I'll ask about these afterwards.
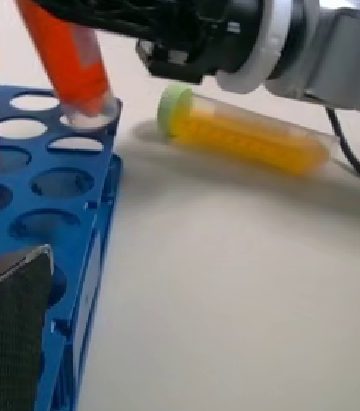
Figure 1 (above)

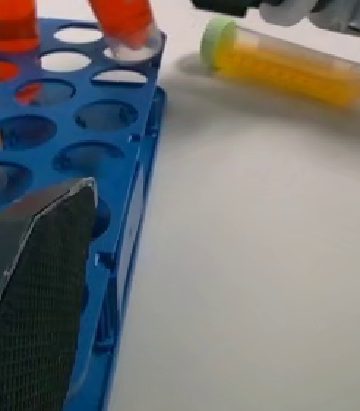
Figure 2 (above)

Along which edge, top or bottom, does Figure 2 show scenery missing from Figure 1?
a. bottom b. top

a

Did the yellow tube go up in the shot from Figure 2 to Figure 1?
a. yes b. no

b

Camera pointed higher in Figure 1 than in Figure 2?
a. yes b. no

a

